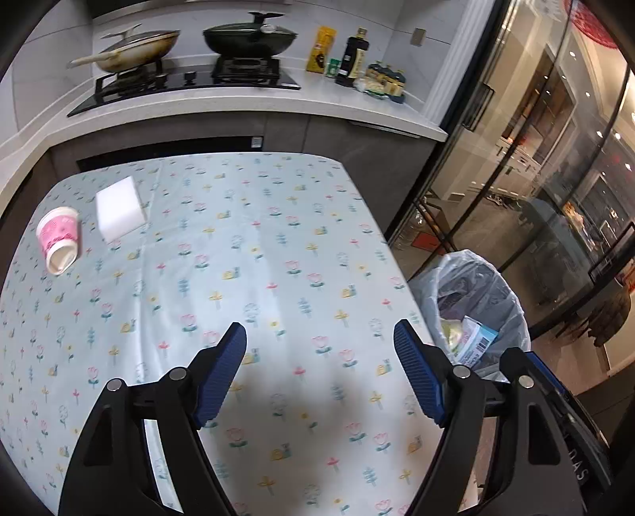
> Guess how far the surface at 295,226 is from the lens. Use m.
0.333 m or so.
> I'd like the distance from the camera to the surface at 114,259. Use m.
About 0.233 m from the camera.
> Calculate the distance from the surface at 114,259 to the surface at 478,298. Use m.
I get 0.629 m.
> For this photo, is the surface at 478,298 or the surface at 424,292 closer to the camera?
Looks like the surface at 424,292.
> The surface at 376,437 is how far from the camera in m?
About 0.187 m from the camera.
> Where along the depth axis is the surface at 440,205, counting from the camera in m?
The camera is 1.962 m from the surface at 440,205.
